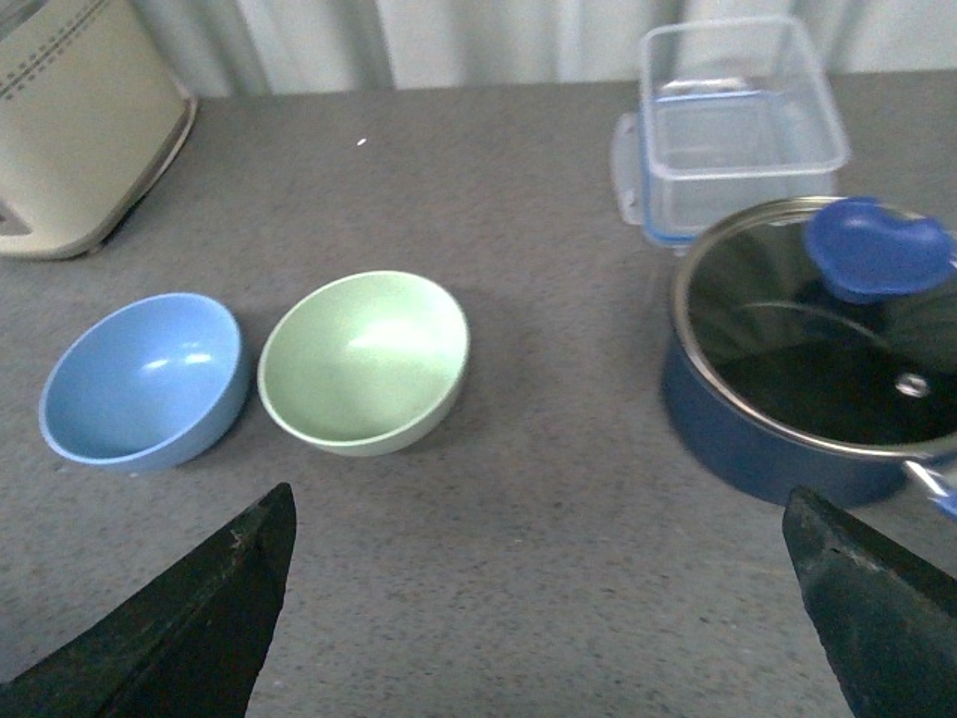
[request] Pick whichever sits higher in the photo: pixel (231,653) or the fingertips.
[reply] The fingertips
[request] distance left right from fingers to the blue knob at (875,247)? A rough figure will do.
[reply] Right 0.18 m
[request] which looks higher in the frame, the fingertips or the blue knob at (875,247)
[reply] The blue knob at (875,247)
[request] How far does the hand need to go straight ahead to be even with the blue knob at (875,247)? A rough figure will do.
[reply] 0.19 m
